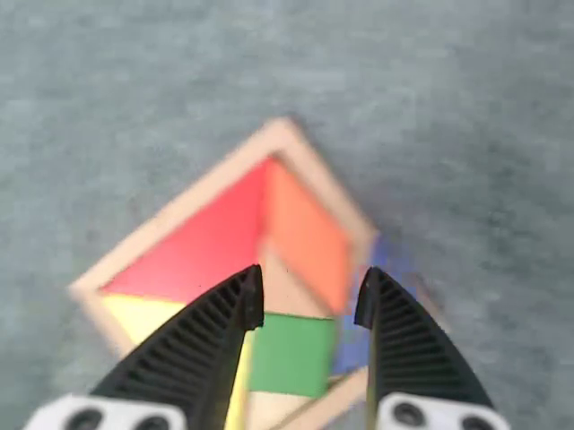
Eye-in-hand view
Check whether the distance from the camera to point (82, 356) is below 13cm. no
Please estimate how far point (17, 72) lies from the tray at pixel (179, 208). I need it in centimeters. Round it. 11
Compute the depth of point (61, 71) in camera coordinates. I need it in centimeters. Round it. 20
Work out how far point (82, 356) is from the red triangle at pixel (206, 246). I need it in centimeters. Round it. 9
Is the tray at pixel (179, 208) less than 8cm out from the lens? no
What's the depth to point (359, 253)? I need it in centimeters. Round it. 18
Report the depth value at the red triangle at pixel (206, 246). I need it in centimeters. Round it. 19
